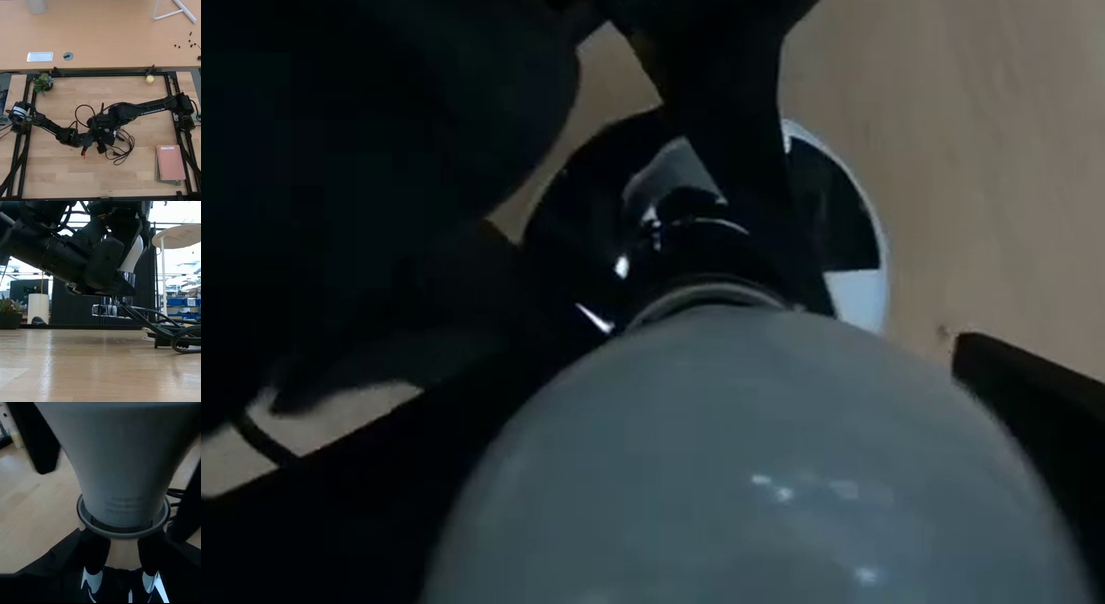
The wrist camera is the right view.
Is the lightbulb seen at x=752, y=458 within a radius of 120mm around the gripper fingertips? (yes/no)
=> yes
